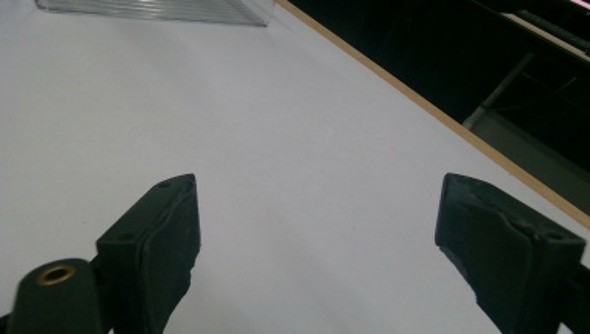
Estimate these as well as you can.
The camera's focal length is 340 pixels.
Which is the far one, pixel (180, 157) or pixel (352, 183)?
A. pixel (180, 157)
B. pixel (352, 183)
B.
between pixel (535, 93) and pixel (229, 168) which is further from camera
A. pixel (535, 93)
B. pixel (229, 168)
A.
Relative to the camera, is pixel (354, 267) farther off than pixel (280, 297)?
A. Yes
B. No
A.
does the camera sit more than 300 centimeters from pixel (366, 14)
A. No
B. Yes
A.
